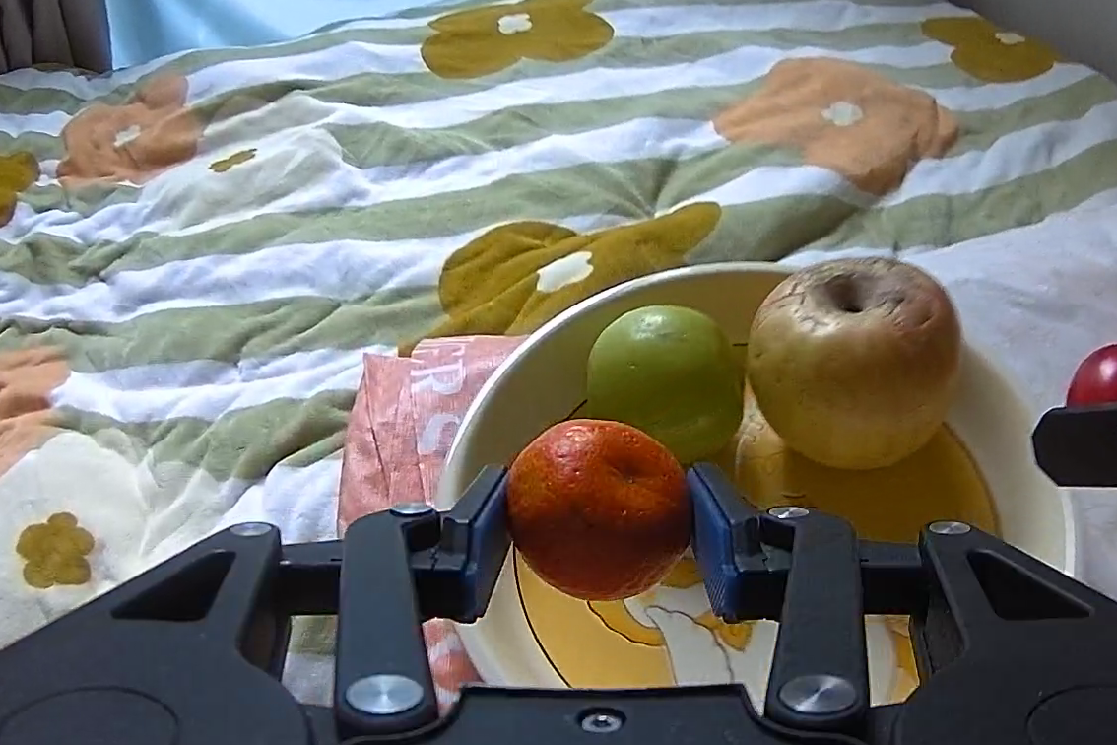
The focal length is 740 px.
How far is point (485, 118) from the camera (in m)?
0.81
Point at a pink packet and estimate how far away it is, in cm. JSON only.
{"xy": [396, 421], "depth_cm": 26.4}
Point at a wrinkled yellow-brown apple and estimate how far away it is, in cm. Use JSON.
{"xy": [854, 362], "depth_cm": 20.3}
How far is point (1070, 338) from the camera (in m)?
0.28
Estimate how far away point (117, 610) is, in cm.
7.0
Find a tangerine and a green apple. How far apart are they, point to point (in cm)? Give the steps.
Tangerine: at (600, 507), depth ~ 12.3 cm
Green apple: at (664, 376), depth ~ 22.2 cm
Difference across the image ~ 2.4 cm
Depth difference = 22.2 - 12.3 = 9.9 cm
Distance = sqrt(difference across the image**2 + depth difference**2) = sqrt(2.4**2 + 9.9**2) = 10.2 cm
